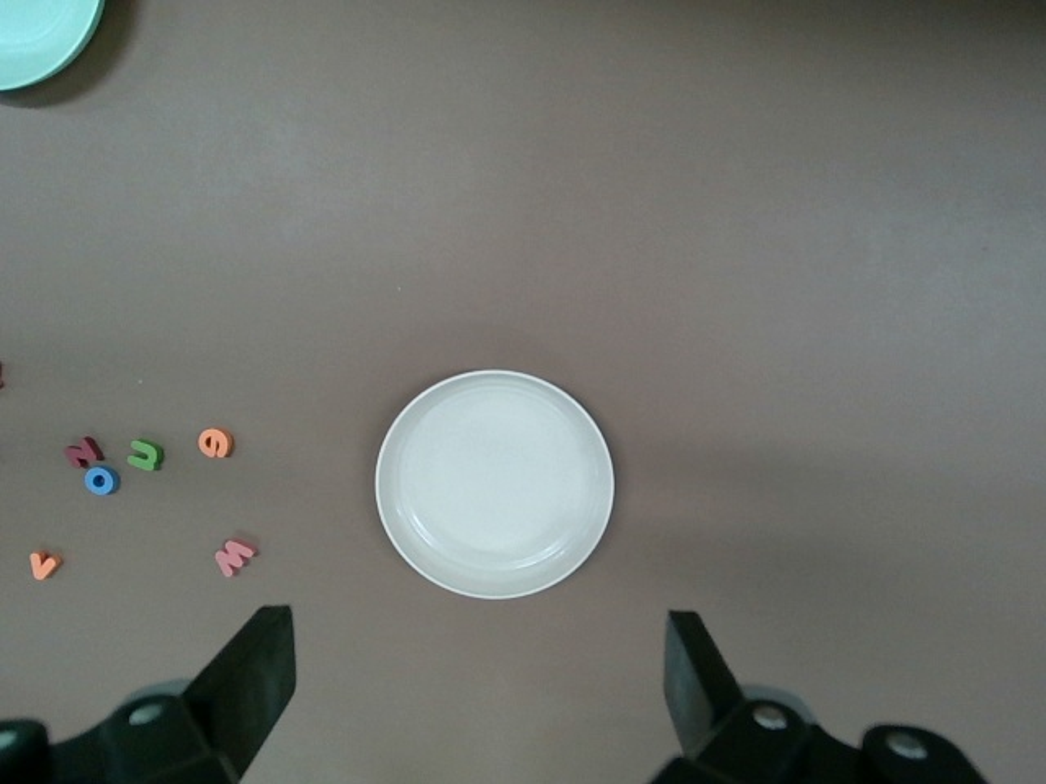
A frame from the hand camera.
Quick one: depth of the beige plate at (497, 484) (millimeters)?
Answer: 545 millimeters
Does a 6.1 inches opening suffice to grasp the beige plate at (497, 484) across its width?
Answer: no
